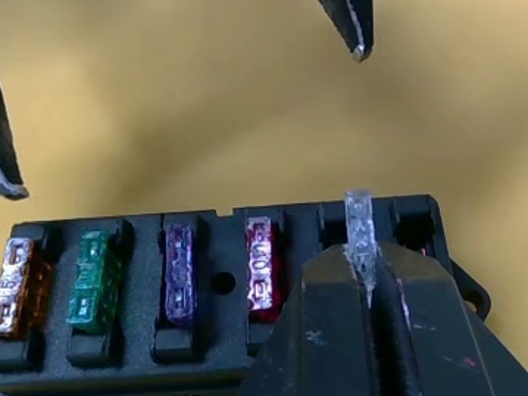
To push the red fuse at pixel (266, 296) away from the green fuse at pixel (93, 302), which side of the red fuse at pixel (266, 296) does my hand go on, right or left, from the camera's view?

left

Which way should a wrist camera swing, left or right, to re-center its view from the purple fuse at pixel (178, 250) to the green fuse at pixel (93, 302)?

left

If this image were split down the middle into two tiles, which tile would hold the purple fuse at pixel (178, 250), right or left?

left

